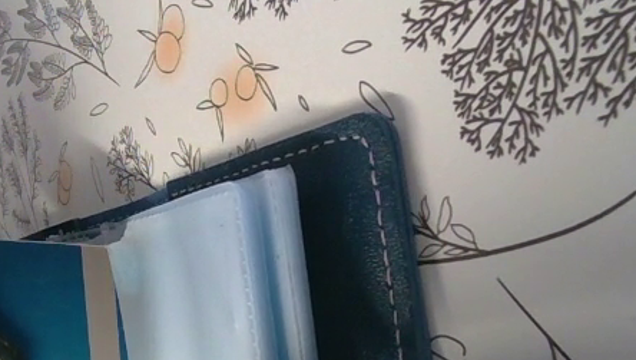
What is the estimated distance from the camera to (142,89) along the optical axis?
14.9 cm

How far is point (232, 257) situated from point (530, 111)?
5.1 cm

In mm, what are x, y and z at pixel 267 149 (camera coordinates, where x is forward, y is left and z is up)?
(114, 9, 5)

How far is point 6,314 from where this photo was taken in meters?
0.14

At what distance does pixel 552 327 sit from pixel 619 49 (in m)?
0.03

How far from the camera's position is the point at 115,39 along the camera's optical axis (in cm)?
15.8

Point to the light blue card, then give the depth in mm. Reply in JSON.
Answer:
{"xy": [49, 336], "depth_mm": 142}

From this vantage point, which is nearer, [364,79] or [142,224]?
[364,79]

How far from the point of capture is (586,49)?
0.07 m

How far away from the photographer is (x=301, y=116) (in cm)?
11.0

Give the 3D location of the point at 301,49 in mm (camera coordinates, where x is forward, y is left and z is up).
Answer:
(109, 3, 22)

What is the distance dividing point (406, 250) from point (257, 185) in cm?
2.6

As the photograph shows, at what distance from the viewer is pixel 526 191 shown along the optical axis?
80mm

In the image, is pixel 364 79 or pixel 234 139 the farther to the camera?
pixel 234 139

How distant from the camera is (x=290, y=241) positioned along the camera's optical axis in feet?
0.32

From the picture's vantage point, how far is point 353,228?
96mm

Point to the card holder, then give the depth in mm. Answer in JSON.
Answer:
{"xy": [370, 266], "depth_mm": 94}

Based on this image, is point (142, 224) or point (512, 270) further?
point (142, 224)

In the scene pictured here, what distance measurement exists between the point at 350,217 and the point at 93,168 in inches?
3.91
